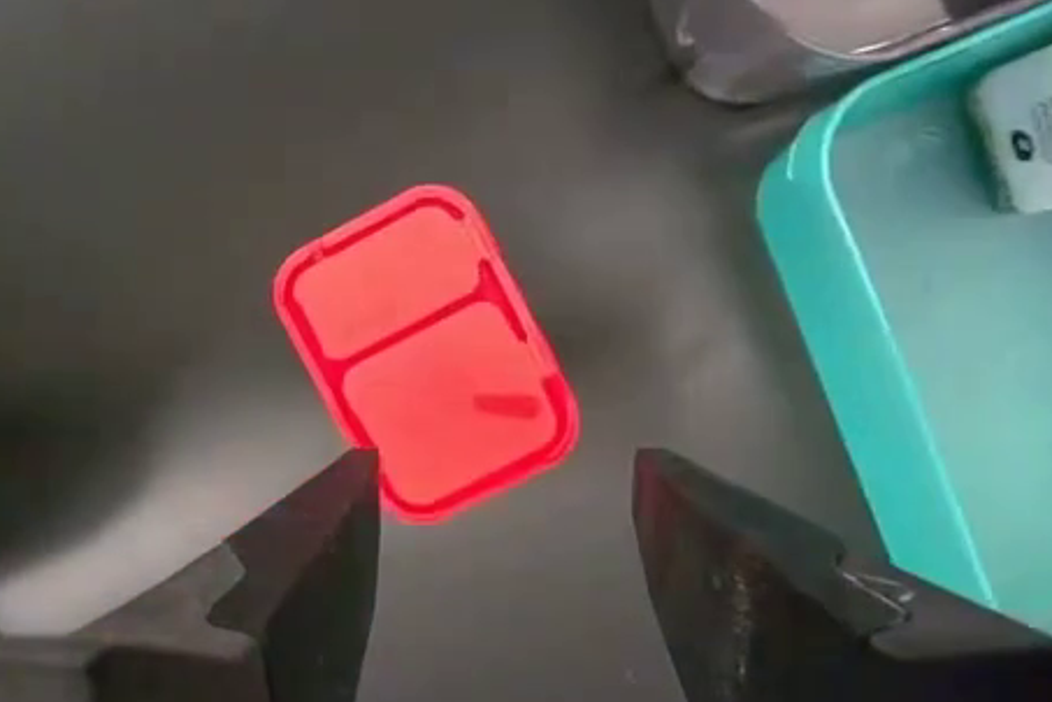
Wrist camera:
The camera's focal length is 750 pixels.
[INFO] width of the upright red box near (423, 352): 0.047 m.
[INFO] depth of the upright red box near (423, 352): 0.159 m.
